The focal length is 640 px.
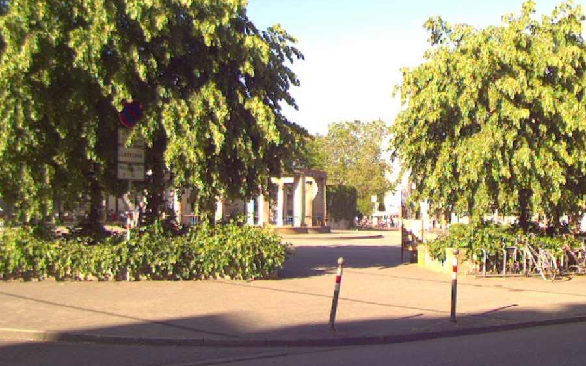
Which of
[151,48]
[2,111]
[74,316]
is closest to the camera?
[74,316]

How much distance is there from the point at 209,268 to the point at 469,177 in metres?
7.16

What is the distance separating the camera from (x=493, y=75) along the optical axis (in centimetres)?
1546

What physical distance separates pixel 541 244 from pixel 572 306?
4.70 meters

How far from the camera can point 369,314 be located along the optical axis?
31.5 feet

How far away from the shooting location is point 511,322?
30.5ft

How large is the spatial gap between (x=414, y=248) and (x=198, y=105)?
24.1ft

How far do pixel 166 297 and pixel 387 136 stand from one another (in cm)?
855

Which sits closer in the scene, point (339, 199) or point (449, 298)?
point (449, 298)

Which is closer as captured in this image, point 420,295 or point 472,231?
point 420,295

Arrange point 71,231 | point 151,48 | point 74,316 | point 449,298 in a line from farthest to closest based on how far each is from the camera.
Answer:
point 71,231, point 151,48, point 449,298, point 74,316

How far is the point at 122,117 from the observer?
14.0 metres

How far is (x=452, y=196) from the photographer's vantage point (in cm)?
1641

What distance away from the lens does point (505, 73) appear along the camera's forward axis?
15568 millimetres

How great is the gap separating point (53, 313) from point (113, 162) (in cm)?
451

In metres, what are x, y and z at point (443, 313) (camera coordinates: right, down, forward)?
(2.30, 1.92, 9.54)

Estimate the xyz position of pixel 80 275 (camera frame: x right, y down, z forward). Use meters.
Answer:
(-4.36, 1.87, 13.84)

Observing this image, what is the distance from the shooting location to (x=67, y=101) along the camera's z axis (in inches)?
508

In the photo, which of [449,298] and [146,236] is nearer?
[449,298]

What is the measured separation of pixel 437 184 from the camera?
16524mm

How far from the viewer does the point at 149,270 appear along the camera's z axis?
46.2ft

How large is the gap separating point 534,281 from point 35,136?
10.8 m

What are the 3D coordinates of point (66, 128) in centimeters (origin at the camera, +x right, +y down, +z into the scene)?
(-438, -101, 1314)
